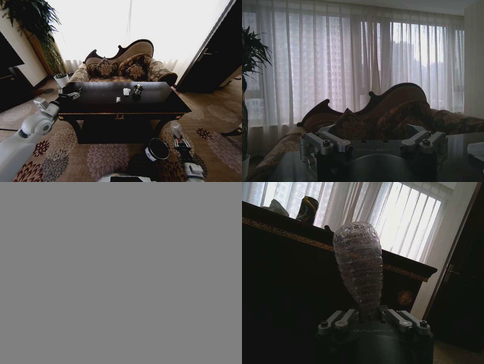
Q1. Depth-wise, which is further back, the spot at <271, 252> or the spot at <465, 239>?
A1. the spot at <465, 239>

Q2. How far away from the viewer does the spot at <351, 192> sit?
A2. 1.65 m

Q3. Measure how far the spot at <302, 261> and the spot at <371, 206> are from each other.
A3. 1.55 m

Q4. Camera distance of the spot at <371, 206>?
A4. 1.73 m

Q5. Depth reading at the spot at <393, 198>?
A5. 1.80 m

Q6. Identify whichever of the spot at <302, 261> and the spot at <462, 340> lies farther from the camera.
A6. the spot at <462, 340>

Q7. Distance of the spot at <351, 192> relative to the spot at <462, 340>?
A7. 2.14 m

